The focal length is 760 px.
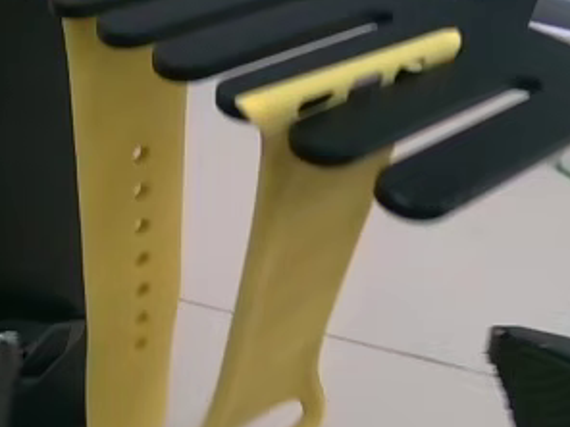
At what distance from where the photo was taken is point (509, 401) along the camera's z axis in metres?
0.105

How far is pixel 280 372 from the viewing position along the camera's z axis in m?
0.140

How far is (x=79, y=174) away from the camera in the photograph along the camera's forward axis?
122mm

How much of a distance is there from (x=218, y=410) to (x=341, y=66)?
0.075 meters

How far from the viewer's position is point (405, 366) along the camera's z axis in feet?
1.015

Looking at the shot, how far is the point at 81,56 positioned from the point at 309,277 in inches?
1.89

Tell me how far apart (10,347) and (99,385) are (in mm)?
68

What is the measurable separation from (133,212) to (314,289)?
3.6 centimetres

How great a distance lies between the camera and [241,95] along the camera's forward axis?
0.078 metres

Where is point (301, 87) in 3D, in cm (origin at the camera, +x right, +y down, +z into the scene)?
(0.2, -1.3, 8.1)

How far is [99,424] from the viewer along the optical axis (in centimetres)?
17.3

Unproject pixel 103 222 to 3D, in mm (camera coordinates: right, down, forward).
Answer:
(-32, 2, 133)

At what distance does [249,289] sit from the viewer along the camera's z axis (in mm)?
113

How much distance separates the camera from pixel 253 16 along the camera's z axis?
0.313 ft

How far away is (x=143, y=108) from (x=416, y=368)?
219 mm

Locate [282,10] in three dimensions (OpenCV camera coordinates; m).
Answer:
(-0.001, -0.025, 0.097)

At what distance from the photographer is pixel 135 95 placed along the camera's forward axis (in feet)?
0.381
